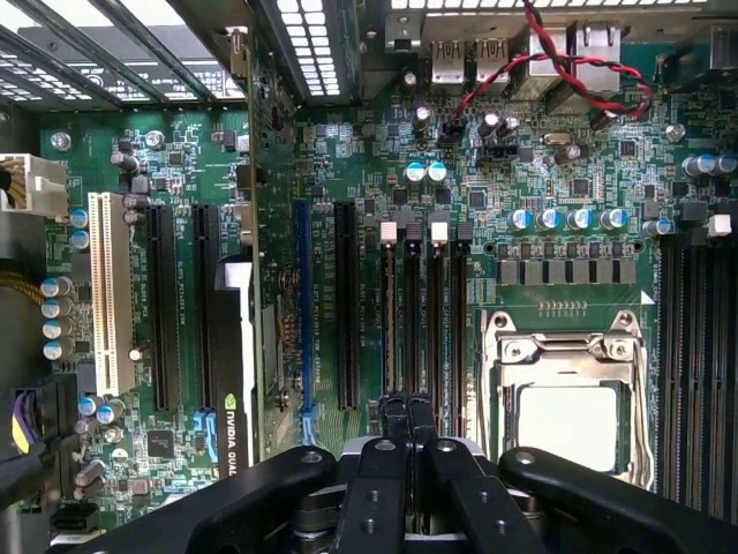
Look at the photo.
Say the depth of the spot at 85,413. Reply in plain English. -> From where the picture was taken, the spot at 85,413 is about 19.8 centimeters away.
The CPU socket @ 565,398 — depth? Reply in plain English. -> In camera coordinates, the CPU socket @ 565,398 has a depth of 19.9 centimeters.
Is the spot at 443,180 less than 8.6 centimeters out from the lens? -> Nope.
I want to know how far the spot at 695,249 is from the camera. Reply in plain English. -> The spot at 695,249 sits 19.7 centimeters from the camera.
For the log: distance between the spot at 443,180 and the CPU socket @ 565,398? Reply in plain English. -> The estimated distance from the CPU socket @ 565,398 to the spot at 443,180 is 11.0 centimeters.
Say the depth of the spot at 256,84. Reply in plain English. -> The camera sees the spot at 256,84 at a depth of 13.2 centimeters.
